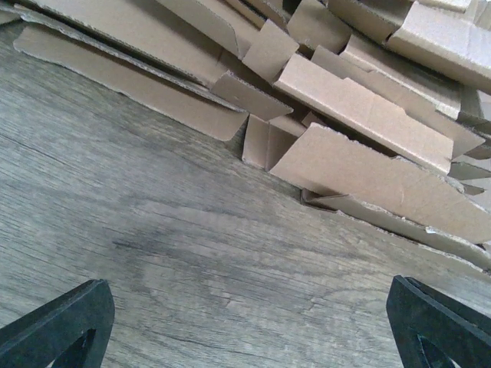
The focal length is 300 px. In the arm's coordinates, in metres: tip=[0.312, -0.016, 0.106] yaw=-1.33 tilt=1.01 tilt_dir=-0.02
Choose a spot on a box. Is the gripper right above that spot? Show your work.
Box: pixel (440, 41)
Going straight down, the gripper lands at: (186, 324)
Error right in the picture ≈ 0.097 m
Error up in the picture ≈ 0.133 m
Picture right, in the arm's axes = (cos(yaw), sin(yaw)) = (cos(-1.33), sin(-1.33)) = (0.238, -0.971)
Picture up, in the arm's axes = (-sin(yaw), cos(yaw)) = (0.971, 0.238)
Move = error right * picture right + error up * picture up = 0.097 * (0.238, -0.971) + 0.133 * (0.971, 0.238) = (0.152, -0.063) m
Goal = tip + move = (0.312, -0.016) + (0.152, -0.063) = (0.464, -0.079) m
Distance to move = sqrt(0.152^2 + (-0.063)^2) = 0.165 m
Lined up (within 0.02 m)? 0.165 >= 0.02, so no
